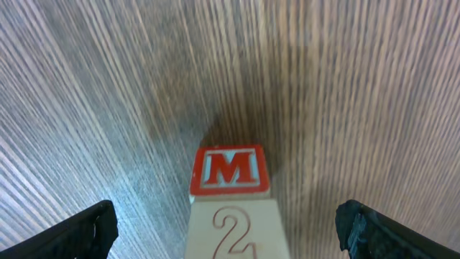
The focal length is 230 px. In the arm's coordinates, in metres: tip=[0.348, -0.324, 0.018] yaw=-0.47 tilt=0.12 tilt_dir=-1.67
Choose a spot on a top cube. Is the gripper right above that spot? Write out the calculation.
Top cube: at (231, 175)
Going straight down, the gripper lands at: (227, 169)
Gap right in the image: about 0.001 m
Gap up in the image: about 0.015 m (measured in the arm's xy plane; from this camera angle, the point appears below the landing spot)
Image right, in the arm's axes = (cos(yaw), sin(yaw)) = (cos(-0.47), sin(-0.47)) = (0.892, -0.453)
Image up, in the arm's axes = (-sin(yaw), cos(yaw)) = (0.453, 0.892)
Move = gap right * image right + gap up * image up = 0.001 * (0.892, -0.453) + 0.015 * (0.453, 0.892) = (0.008, 0.013) m
New position = tip + move = (0.348, -0.324) + (0.008, 0.013) = (0.356, -0.311) m
Distance to move = sqrt(0.008^2 + 0.013^2) = 0.015 m
Lined up (within 0.02 m)? 0.015 < 0.02, so yes
